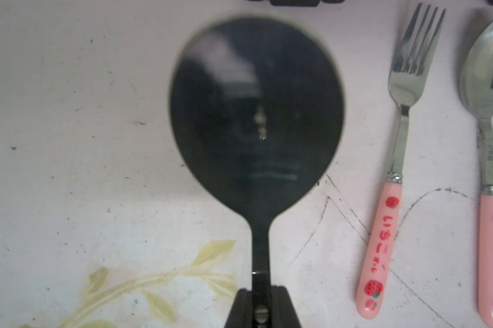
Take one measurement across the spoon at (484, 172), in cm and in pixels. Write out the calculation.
Real size ≈ 17.0 cm
Opposite edges: (478, 311), (491, 22)
Size in pixels = √((491 - 478)² + (311 - 22)²) = 289 px
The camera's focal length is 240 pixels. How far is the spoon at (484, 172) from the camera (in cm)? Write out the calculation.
Depth = focal length × real size / size in pixels = 240 × 17.0 / 289 = 14.1 cm
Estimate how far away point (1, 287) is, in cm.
15.3
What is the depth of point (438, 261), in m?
0.162
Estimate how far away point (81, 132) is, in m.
0.150
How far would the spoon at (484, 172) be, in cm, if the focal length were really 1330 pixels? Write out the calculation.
Depth = focal length × real size / size in pixels = 1330 × 17.0 / 289 = 78.2 cm
